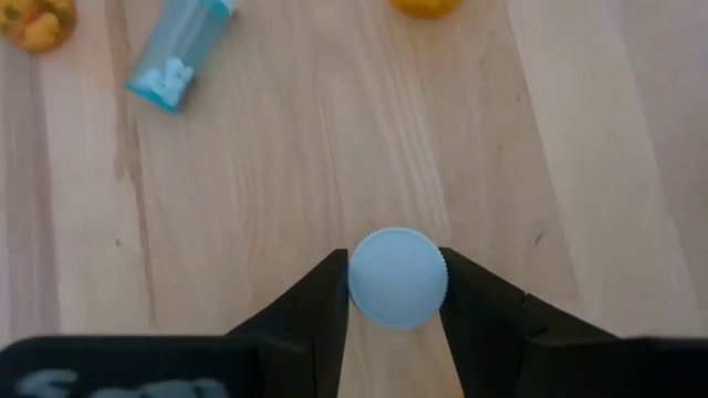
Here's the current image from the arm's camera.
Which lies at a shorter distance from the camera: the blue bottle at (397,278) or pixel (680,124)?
blue bottle at (397,278)
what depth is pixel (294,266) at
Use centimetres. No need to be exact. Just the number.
16
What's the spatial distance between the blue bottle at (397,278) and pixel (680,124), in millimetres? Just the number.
154
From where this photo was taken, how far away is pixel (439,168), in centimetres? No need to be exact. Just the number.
16
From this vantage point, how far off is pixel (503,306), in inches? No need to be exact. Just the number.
3
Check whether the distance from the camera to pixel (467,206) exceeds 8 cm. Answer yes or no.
yes
